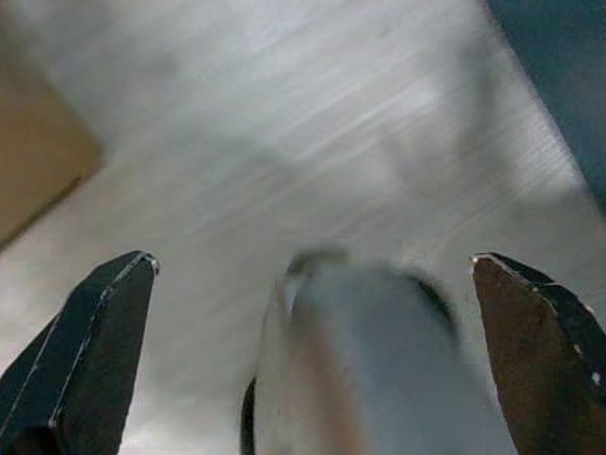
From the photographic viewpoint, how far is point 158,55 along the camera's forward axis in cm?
51.0

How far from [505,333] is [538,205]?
1.607 ft

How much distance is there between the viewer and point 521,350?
0.304 feet

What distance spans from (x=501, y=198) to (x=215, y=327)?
1.020 ft

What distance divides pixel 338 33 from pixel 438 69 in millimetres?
107

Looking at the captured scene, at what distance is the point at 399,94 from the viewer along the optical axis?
0.529 metres

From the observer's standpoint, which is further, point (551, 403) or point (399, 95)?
point (399, 95)

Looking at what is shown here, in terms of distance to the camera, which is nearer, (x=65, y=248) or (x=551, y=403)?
(x=551, y=403)

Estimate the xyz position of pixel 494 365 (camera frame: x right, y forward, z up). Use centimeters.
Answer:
(3.6, 10.3, -2.6)

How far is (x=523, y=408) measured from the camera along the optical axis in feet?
0.300

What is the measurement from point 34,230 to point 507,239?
0.464 m

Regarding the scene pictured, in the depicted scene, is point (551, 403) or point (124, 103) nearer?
point (551, 403)

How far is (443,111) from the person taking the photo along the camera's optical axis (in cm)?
53.3

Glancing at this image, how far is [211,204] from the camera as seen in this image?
0.523 meters

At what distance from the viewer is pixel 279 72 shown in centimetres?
51.9

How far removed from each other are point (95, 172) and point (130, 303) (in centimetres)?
45.3

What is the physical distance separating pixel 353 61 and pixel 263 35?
3.65 inches

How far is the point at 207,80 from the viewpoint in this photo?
20.18 inches

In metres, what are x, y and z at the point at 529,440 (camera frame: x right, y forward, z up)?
(0.037, 0.089, -0.035)

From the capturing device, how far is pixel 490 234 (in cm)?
53.8

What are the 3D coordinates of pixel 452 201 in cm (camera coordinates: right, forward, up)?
(14.8, 53.3, 2.7)
